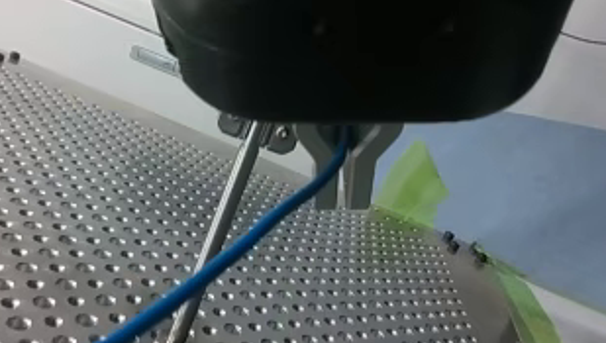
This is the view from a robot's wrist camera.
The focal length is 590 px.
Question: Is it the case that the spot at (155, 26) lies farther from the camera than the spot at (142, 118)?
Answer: Yes

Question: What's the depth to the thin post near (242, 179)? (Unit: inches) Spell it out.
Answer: Nine inches

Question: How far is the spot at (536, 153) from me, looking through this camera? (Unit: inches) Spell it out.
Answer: Thirty-nine inches

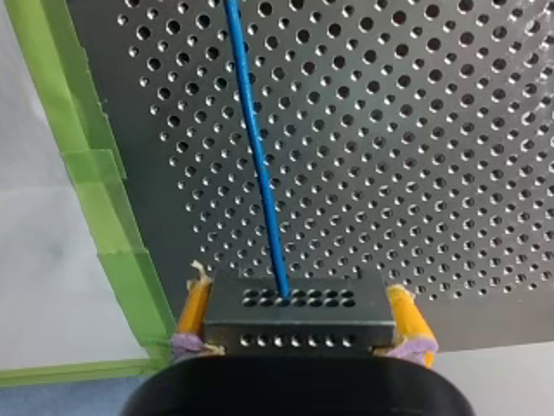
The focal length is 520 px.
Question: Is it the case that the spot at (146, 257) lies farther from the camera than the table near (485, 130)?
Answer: Yes

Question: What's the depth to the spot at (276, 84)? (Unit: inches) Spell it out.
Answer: Fourteen inches

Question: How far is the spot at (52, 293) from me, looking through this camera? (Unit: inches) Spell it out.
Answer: Eighteen inches

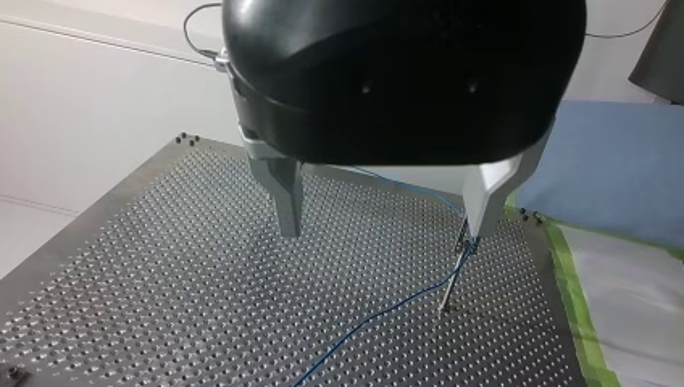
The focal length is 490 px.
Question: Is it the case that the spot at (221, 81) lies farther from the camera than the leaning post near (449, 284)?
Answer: Yes

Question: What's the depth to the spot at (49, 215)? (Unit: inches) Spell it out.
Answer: Seventy-four inches

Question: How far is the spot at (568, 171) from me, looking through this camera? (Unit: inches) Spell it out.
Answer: Fifty-one inches

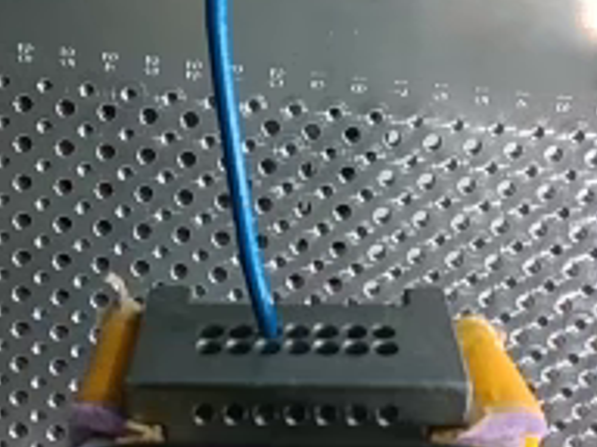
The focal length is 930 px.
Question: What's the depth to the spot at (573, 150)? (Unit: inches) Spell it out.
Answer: Eighteen inches

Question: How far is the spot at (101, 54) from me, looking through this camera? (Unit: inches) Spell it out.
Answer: Seventeen inches

